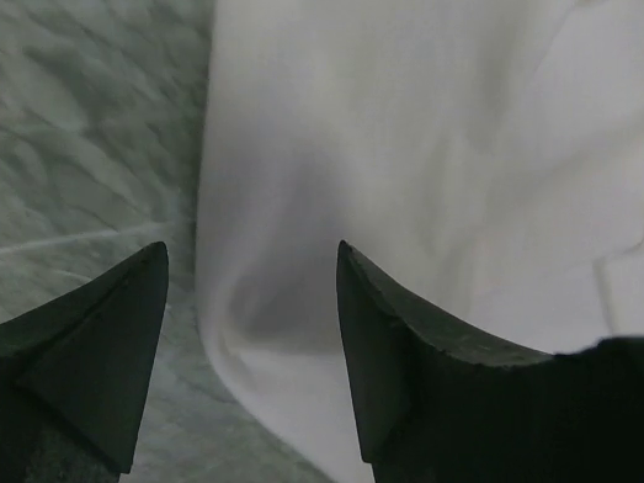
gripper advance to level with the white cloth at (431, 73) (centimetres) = 5.8
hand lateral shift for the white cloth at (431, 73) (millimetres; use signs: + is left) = -61
